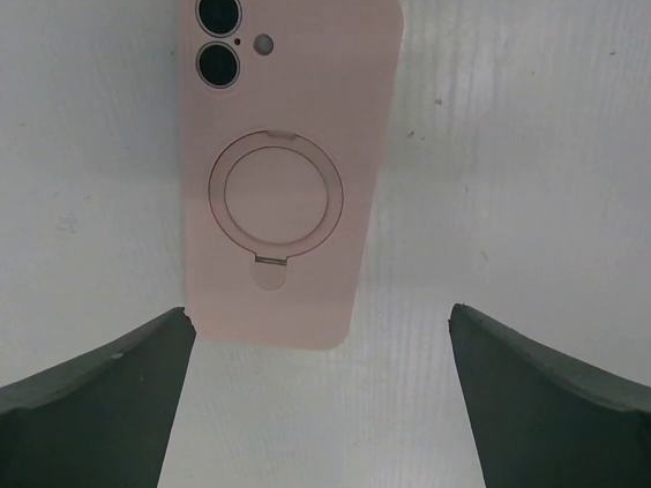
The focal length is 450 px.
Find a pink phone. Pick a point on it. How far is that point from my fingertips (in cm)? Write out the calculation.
Where the fingertips would meet: pixel (320, 315), depth ≈ 14.9 cm
Pink phone: pixel (289, 65), depth ≈ 17.5 cm
Ahead = object depth − fingertip depth = 17.5 − 14.9 = 2.6 cm
Right of the fingertips ≈ -1.2 cm
Down from the fingertips ≈ -9.5 cm
Total distance = √(ahead² + right² + down²) = √(2.6² + (-1.2)² + (-9.5)²) = 9.9 cm
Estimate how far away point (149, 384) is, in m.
0.113
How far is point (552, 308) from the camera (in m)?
0.227
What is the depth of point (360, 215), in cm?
20.5
